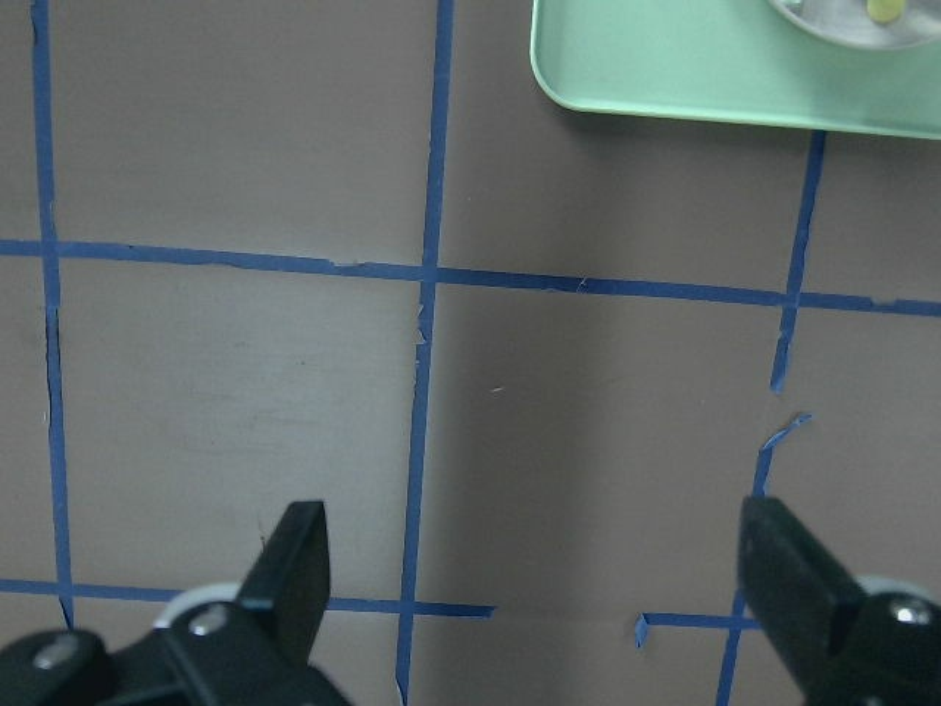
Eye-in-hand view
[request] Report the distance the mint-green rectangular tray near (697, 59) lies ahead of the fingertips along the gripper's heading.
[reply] approximately 30.4 centimetres
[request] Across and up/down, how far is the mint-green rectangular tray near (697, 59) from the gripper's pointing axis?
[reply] 11.4 centimetres to the right / 15.9 centimetres up
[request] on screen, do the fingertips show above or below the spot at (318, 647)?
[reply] above
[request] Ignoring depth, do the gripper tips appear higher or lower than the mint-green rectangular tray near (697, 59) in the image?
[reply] lower
